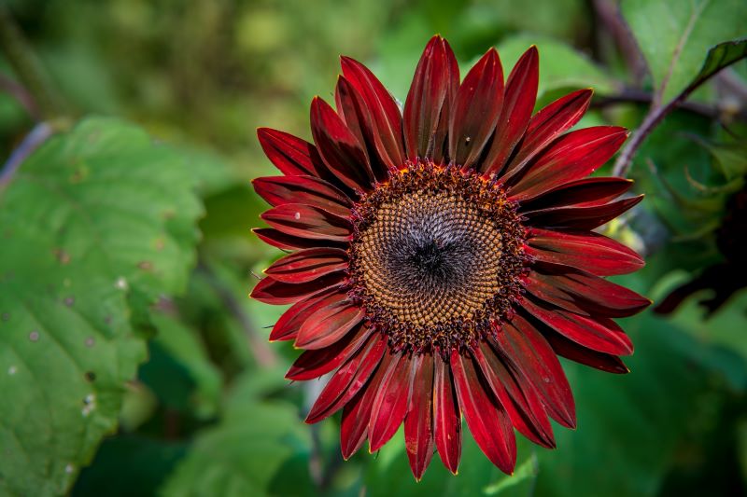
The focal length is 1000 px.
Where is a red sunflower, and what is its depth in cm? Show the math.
Location: (446, 256)
Opposite edges: (431, 40), (458, 465)
Size in pixels = √((458 − 431)² + (465 − 40)²) = 426 px
True size ≈ 12.2 cm
Depth = focal length × true size ÷ size in pixels = 1000 × 12.2 ÷ 426 = 28.6 cm
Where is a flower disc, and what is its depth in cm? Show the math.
Location: (436, 257)
Opposite edges: (427, 351), (443, 168)
Size in pixels = √((443 − 427)² + (351 − 168)²) = 184 px
True size ≈ 5.5 cm
Depth = focal length × true size ÷ size in pixels = 1000 × 5.5 ÷ 184 = 29.9 cm
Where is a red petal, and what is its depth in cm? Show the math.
Location: (514, 110)
Opposite edges: (491, 173), (535, 47)
Size in pixels = √((535 − 491)² + (173 − 47)²) = 133 px
True size ≈ 3.7 cm
Depth = focal length × true size ÷ size in pixels = 1000 × 3.7 ÷ 133 = 27.8 cm
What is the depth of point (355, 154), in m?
0.283
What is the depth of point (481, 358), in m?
0.288
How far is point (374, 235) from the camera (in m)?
0.299
